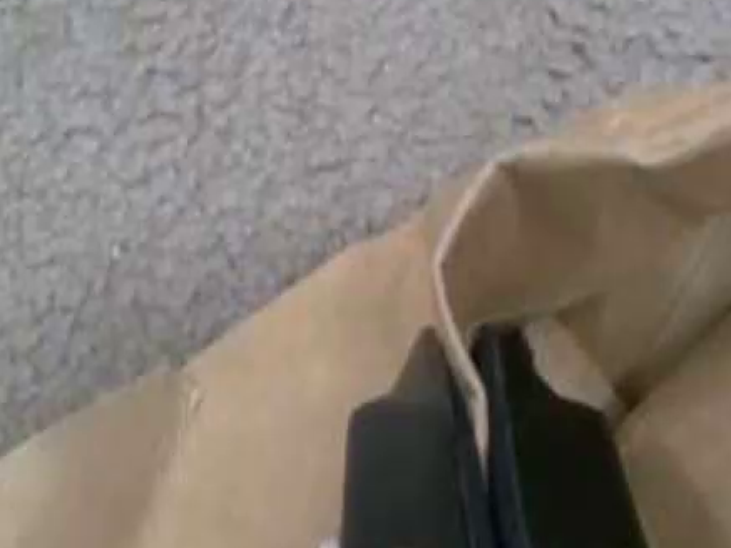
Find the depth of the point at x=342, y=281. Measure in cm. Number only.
14.9

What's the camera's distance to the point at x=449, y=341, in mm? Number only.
129

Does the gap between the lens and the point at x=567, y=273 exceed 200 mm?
No

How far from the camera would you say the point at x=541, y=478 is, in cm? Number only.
10.7

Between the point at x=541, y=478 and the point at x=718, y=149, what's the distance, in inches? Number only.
2.1

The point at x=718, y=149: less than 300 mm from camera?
Yes

